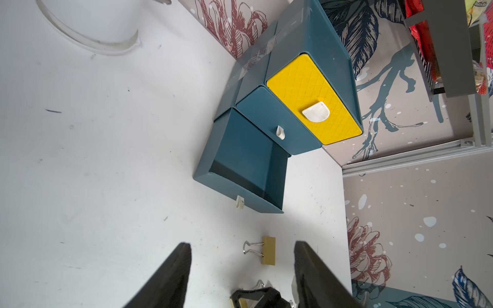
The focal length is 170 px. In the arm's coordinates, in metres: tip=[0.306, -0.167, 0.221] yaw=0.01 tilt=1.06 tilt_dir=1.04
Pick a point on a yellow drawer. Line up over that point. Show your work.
Yellow drawer: pixel (300, 86)
Going straight down, the gripper lands at: (139, 233)
Gap right in the picture ≈ 0.128 m
Gap up in the picture ≈ 0.187 m
Picture right, in the arm's axes = (cos(yaw), sin(yaw)) = (cos(0.01), sin(0.01)) = (1.000, 0.010)
Picture up, in the arm's axes = (-sin(yaw), cos(yaw)) = (-0.010, 1.000)
Move = gap right * picture right + gap up * picture up = 0.128 * (1.000, 0.010) + 0.187 * (-0.010, 1.000) = (0.126, 0.188) m
Target = tip + move = (0.306, -0.167) + (0.126, 0.188) = (0.432, 0.021) m
Distance to move = sqrt(0.126^2 + 0.188^2) = 0.226 m
Lined up to begin with (within 0.02 m)? 0.226 >= 0.02, so no
